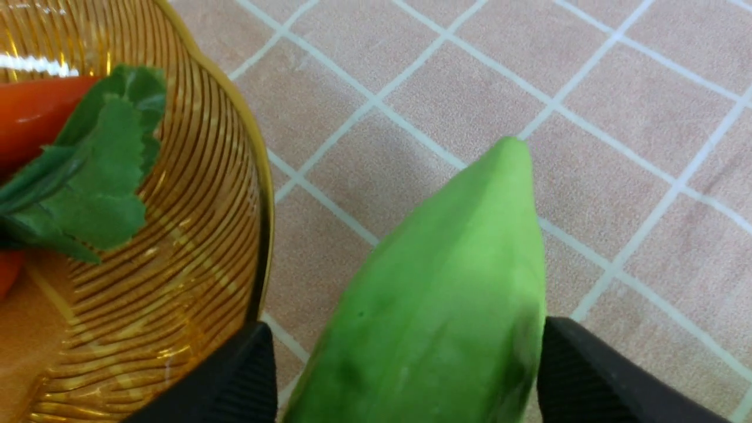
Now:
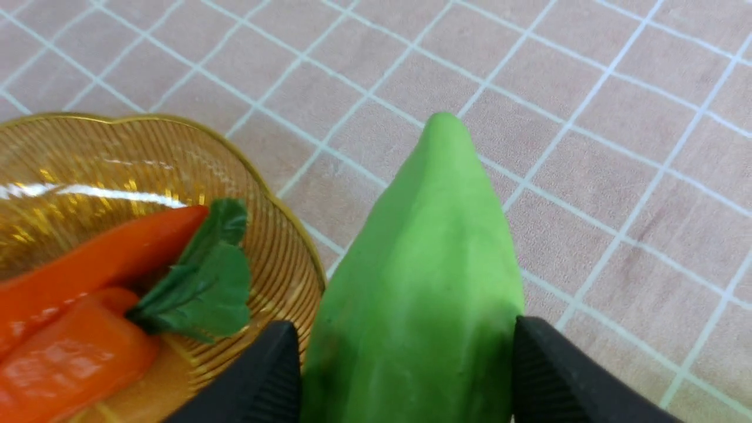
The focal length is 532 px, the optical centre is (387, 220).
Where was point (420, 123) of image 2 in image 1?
[422, 16]
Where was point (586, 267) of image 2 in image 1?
[631, 222]
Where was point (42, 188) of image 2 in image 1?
out of view
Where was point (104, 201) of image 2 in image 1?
out of view
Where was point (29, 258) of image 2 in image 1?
out of view
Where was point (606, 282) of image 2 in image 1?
[657, 245]
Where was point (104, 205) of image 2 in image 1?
out of view
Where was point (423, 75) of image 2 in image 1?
out of view
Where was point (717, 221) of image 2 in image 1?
out of view
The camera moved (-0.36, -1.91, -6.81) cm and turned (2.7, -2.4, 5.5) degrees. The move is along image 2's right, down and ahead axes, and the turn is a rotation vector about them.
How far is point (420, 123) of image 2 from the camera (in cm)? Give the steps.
Match in image 1: (422, 16)
Lens distortion: small
With the camera's turn undone = (422, 16) rotated by (-2.7, 2.4, -5.5) degrees = (425, 40)
Parallax in y = 40 - 123 = -83 px
Pixels from centre = 40 - 220 = -180 px
Depth = (focal length · move down - pixels from centre · move ahead) / parallax = (532 · (-1.91) - (-180) · (-6.81)) / (-83) = (-1016.12 - 1225.8) / (-83) = -2241.92 / (-83) = 27.0 cm
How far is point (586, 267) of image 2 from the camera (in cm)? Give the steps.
Match in image 1: (631, 222)
Lens distortion: small
With the camera's turn undone = (631, 222) rotated by (-2.7, 2.4, -5.5) degrees = (659, 222)
Parallax in x = 659 - 586 = 73 px
Pixels from centre = 659 - 387 = 272 px
Depth = (focal length · move right - pixels from centre · move ahead) / parallax = (532 · (-0.36) - 272 · (-6.81)) / 73 = (-191.52 - (-1852.32)) / 73 = 1660.8 / 73 = 22.8 cm
